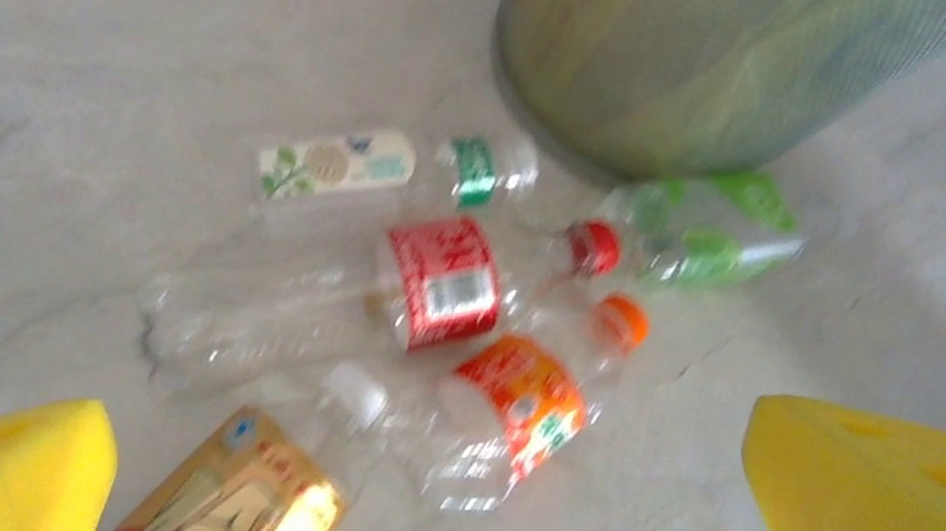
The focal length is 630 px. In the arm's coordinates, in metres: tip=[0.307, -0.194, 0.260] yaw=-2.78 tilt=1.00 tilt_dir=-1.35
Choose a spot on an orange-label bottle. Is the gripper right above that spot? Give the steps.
Orange-label bottle: pixel (521, 397)
Going straight down, the gripper lands at: (330, 510)
Offset right in the image ≈ 0.081 m
Offset up in the image ≈ 0.045 m
Image right, in the arm's axes = (cos(yaw), sin(yaw)) = (cos(-2.78), sin(-2.78)) = (-0.935, -0.354)
Image up, in the arm's axes = (-sin(yaw), cos(yaw)) = (0.354, -0.935)
Move = offset right × image right + offset up × image up = 0.081 × (-0.935, -0.354) + 0.045 × (0.354, -0.935) = (-0.060, -0.071) m
Goal = tip + move = (0.307, -0.194) + (-0.060, -0.071) = (0.247, -0.265) m
Length of the move = √((-0.060)² + (-0.071)²) = 0.093 m
Lined up (within 0.02 m)? 0.093 ≥ 0.02, so no
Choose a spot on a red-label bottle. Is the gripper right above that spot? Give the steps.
Red-label bottle: pixel (440, 283)
Going straight down, the gripper lands at: (330, 510)
Offset right in the image ≈ 0.044 m
Offset up in the image ≈ 0.094 m
Image right, in the arm's axes = (cos(yaw), sin(yaw)) = (cos(-2.78), sin(-2.78)) = (-0.935, -0.354)
Image up, in the arm's axes = (-sin(yaw), cos(yaw)) = (0.354, -0.935)
Move = offset right × image right + offset up × image up = 0.044 × (-0.935, -0.354) + 0.094 × (0.354, -0.935) = (-0.008, -0.103) m
Goal = tip + move = (0.307, -0.194) + (-0.008, -0.103) = (0.299, -0.297) m
Length of the move = √((-0.008)² + (-0.103)²) = 0.103 m
Lined up (within 0.02 m)? 0.103 ≥ 0.02, so no
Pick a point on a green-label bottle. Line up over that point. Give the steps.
Green-label bottle: pixel (697, 247)
Going straight down, the gripper lands at: (330, 510)
Offset right in the image ≈ 0.185 m
Offset up in the image ≈ 0.124 m
Image right, in the arm's axes = (cos(yaw), sin(yaw)) = (cos(-2.78), sin(-2.78)) = (-0.935, -0.354)
Image up, in the arm's axes = (-sin(yaw), cos(yaw)) = (0.354, -0.935)
Move = offset right × image right + offset up × image up = 0.185 × (-0.935, -0.354) + 0.124 × (0.354, -0.935) = (-0.129, -0.181) m
Goal = tip + move = (0.307, -0.194) + (-0.129, -0.181) = (0.178, -0.375) m
Length of the move = √((-0.129)² + (-0.181)²) = 0.222 m
Already lined up (within 0.02 m)? 0.222 ≥ 0.02, so no
